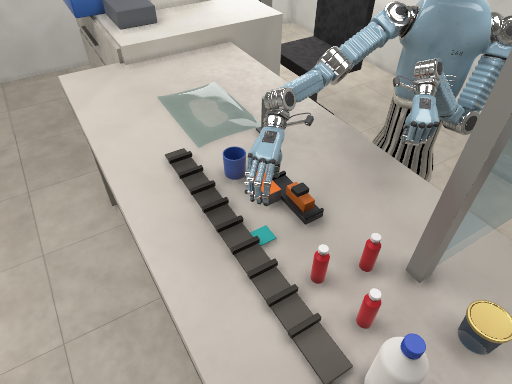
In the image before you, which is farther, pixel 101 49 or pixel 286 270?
pixel 101 49

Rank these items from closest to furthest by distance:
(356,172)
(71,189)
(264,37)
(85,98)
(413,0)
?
(356,172) < (85,98) < (264,37) < (71,189) < (413,0)

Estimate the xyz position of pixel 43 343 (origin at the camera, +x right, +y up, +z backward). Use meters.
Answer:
(-0.993, -0.708, -1.742)

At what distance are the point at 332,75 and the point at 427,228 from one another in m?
0.551

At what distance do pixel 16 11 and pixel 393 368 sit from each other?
406.0 centimetres

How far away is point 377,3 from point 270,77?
7.982ft

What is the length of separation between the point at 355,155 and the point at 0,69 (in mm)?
3650

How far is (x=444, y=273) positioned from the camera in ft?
3.381

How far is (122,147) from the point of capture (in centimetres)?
144.3

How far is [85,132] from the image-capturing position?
1515 millimetres

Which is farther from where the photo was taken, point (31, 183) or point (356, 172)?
point (31, 183)

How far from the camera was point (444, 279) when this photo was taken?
1.016m

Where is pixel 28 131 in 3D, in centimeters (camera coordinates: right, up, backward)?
(-183.5, 48.8, -300.7)

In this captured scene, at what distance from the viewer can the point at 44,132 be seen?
118.04 inches

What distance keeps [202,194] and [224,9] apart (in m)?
1.588

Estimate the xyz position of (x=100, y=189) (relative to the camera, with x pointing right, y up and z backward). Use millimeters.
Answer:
(-1049, 17, -2513)

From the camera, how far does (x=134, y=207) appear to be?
1207 mm

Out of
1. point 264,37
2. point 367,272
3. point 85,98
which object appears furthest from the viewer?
point 264,37

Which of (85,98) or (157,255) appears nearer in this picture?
(157,255)

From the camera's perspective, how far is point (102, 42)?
2221 millimetres

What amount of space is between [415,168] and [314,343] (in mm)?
1029

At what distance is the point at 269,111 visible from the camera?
1.048 meters

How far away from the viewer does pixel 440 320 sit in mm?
929
